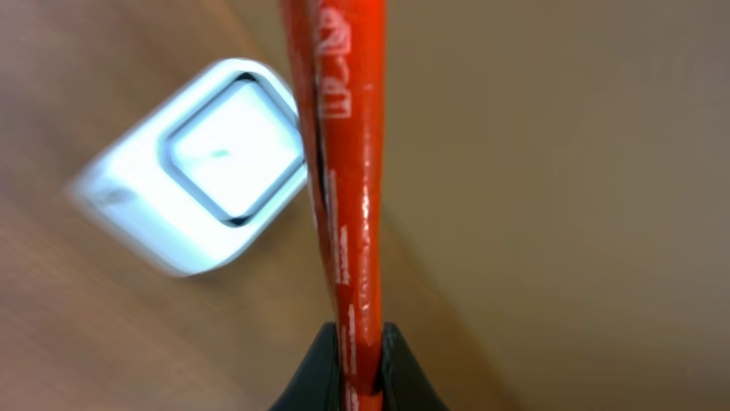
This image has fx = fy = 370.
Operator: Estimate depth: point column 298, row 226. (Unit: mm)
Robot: 347 millimeters
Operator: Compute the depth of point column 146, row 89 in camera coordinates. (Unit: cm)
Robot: 26.8 centimeters
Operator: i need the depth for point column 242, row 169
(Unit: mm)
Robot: 232 millimeters
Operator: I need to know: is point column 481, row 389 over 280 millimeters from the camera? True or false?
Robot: true
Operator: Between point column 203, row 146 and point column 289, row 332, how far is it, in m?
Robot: 0.180 meters
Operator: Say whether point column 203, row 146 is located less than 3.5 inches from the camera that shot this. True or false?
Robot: false
